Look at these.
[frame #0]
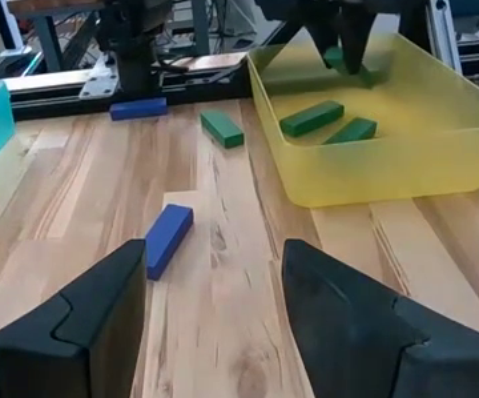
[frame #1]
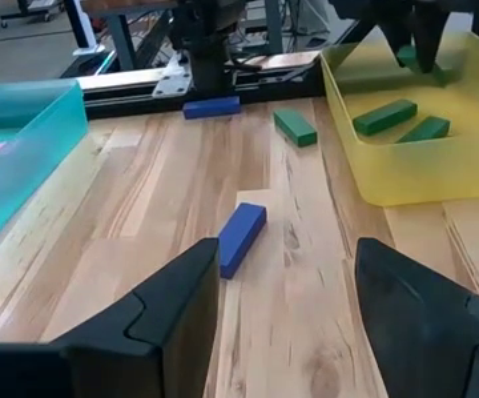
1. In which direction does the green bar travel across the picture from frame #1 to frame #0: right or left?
left
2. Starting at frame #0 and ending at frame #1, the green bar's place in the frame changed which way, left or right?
right
